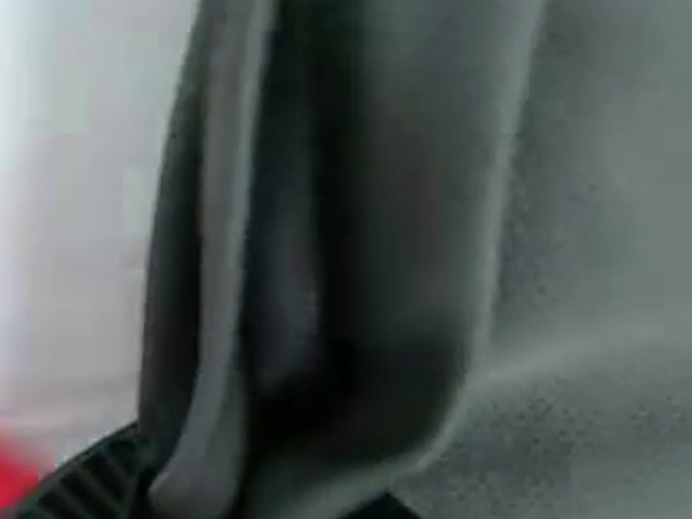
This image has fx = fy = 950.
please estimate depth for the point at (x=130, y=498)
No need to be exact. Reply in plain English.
Relative to the camera, the point at (x=130, y=498) sits at a depth of 4 in.
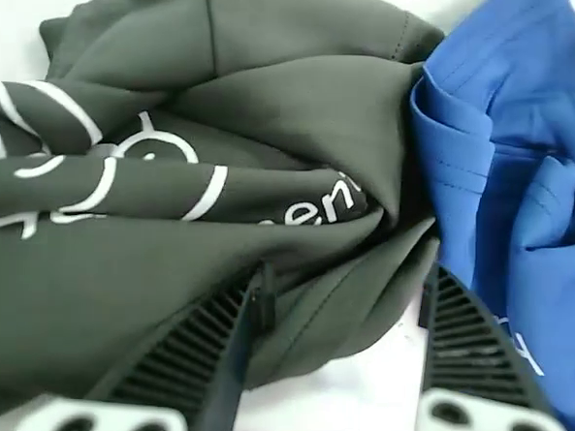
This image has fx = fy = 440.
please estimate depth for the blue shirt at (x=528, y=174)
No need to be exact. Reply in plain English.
Relative to the camera, the blue shirt at (x=528, y=174) sits at a depth of 7 in.
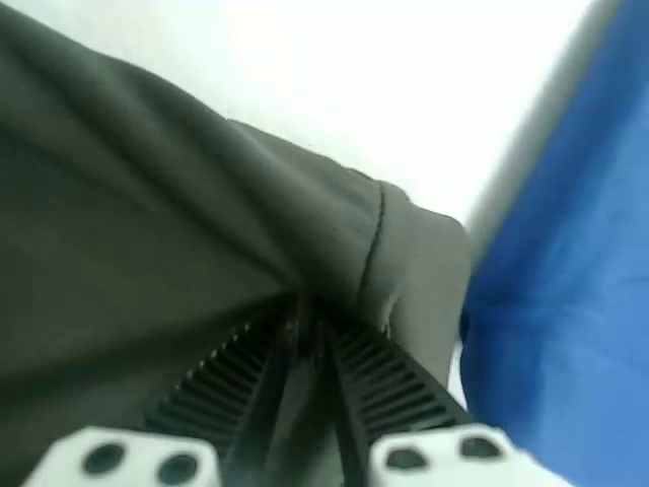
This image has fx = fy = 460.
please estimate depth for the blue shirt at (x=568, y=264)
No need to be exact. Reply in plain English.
Relative to the camera, the blue shirt at (x=568, y=264) sits at a depth of 4 in.
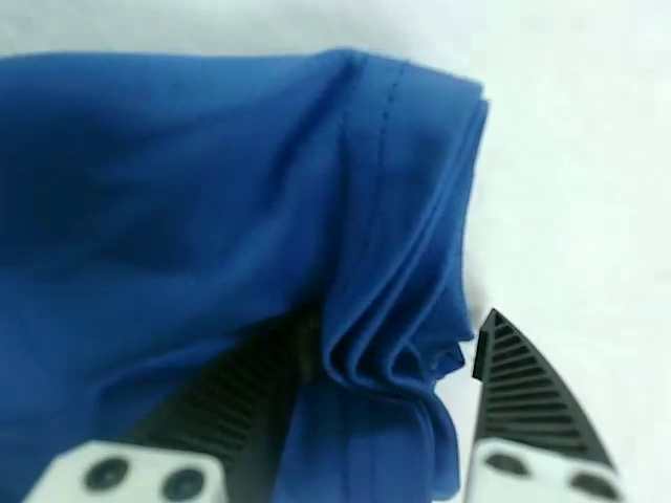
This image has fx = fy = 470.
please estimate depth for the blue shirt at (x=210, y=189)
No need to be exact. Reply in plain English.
Relative to the camera, the blue shirt at (x=210, y=189) sits at a depth of 4 in.
